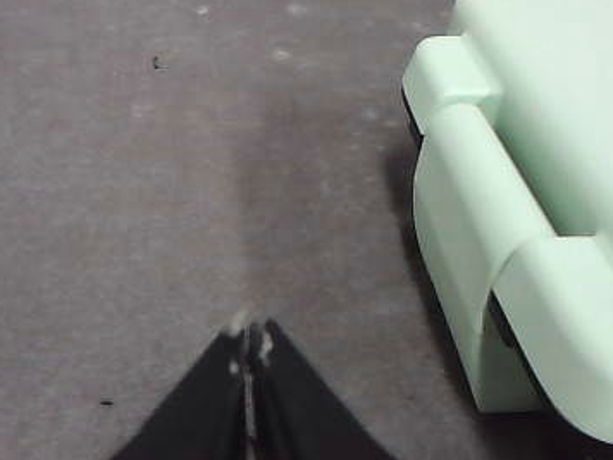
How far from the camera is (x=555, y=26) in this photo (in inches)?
11.72

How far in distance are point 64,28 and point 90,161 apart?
0.157 m

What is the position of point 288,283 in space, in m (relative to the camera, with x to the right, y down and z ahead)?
(-0.007, 0.020, 0.304)

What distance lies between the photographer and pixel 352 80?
44.0 cm

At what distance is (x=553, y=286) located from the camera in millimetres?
201

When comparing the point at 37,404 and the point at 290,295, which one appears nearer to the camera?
the point at 37,404

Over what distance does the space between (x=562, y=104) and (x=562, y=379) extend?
99mm

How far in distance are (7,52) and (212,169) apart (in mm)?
174

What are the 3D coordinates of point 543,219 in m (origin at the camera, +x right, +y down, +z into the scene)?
(0.066, -0.003, 0.226)

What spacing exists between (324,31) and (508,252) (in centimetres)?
30.5

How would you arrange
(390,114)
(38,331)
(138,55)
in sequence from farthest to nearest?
1. (138,55)
2. (390,114)
3. (38,331)

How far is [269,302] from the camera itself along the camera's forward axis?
0.295 meters

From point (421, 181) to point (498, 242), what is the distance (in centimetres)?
7.1

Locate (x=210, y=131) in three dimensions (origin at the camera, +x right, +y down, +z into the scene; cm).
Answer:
(-4.8, -4.9, 38.8)

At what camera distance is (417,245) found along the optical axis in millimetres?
327

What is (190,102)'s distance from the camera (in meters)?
0.411

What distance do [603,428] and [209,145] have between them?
9.36 inches

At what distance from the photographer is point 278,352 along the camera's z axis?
0.109 m

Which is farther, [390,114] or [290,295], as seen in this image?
[390,114]

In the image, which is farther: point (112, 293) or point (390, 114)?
point (390, 114)

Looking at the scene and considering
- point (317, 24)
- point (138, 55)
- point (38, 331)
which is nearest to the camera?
point (38, 331)

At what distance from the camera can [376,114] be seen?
16.16 inches

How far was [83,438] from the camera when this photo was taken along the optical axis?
0.798 feet
